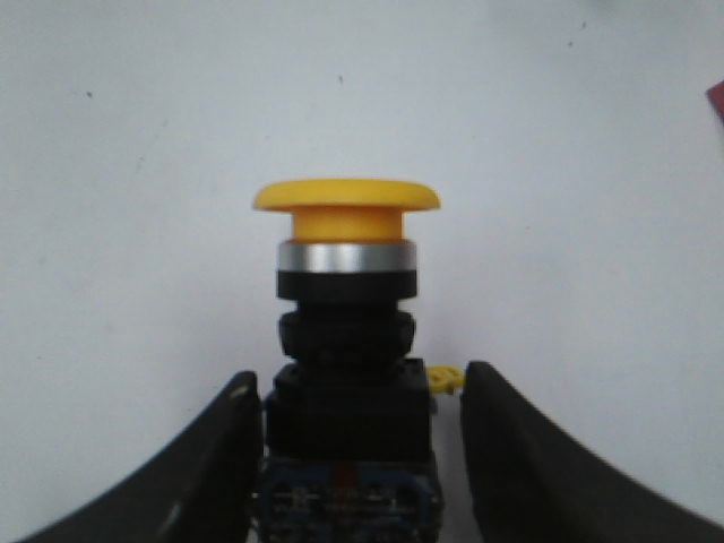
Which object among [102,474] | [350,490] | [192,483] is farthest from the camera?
[102,474]

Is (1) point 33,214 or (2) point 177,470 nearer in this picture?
(2) point 177,470

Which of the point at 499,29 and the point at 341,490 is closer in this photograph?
the point at 341,490

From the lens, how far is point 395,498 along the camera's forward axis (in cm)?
9.5

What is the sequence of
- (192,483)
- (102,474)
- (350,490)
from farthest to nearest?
(102,474), (350,490), (192,483)

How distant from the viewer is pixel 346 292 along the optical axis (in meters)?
0.099

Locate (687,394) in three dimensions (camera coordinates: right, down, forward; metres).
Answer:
(0.093, 0.038, 0.159)

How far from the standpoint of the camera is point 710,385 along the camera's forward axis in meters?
0.159

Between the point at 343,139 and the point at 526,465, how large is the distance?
108 mm

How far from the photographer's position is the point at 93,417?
150 millimetres

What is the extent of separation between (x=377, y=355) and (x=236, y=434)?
0.027 m

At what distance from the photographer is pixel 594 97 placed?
0.166 metres

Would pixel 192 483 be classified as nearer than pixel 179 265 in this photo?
Yes

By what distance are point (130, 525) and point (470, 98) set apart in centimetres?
13.9

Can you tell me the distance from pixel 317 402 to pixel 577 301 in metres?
0.095

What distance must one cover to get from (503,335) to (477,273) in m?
0.019

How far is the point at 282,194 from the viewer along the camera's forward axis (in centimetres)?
10.2

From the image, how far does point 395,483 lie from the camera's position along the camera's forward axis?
9.5 cm

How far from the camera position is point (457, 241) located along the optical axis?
16.0cm

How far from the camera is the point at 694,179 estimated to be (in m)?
0.165

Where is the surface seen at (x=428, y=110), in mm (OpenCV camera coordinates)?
(20, -43, 163)

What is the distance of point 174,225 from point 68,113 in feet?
0.142

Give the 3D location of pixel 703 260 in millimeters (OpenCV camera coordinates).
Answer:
(100, 1, 163)
